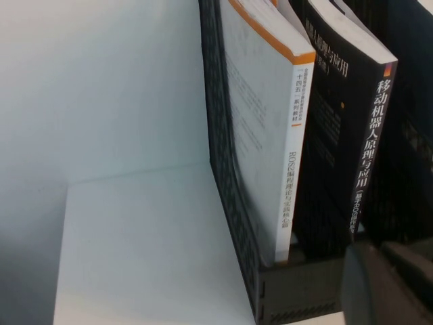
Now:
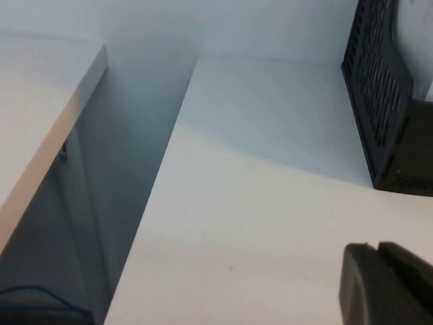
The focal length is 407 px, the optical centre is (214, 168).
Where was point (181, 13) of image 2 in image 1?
[40, 164]
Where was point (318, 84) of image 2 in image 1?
[193, 198]
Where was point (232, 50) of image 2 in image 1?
[103, 179]
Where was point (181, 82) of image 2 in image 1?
[62, 217]
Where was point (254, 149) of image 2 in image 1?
[142, 312]
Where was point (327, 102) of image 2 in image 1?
[203, 221]
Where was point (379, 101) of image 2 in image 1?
[242, 239]
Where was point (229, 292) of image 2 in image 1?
out of view
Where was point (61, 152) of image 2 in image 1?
out of view
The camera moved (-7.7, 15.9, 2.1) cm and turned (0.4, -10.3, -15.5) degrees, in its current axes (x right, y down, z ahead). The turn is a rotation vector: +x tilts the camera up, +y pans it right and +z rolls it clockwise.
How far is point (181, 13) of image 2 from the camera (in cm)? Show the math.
Same point in image 1: (40, 164)
Lens distortion: small
Without the rotation = (40, 164) rotated by (-0.4, 10.3, 15.5) degrees = (127, 133)
Parallax in y = 133 - 13 = 120 px
Pixels from centre = 133 - 168 = -35 px
Depth = (focal length * move down - pixels from centre * move ahead) / parallax = (407 * 15.9 - (-35) * 2.1) / 120 = (6471.3 - (-73.5)) / 120 = 6544.8 / 120 = 54.5 cm
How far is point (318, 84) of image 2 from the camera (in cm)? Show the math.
Same point in image 1: (193, 198)
Lens distortion: small
Without the rotation = (193, 198) rotated by (-0.4, 10.3, 15.5) degrees = (258, 204)
Parallax in y = 204 - 84 = 120 px
Pixels from centre = 204 - 168 = 36 px
Depth = (focal length * move down - pixels from centre * move ahead) / parallax = (407 * 15.9 - 36 * 2.1) / 120 = (6471.3 - 75.6) / 120 = 6395.7 / 120 = 53.3 cm
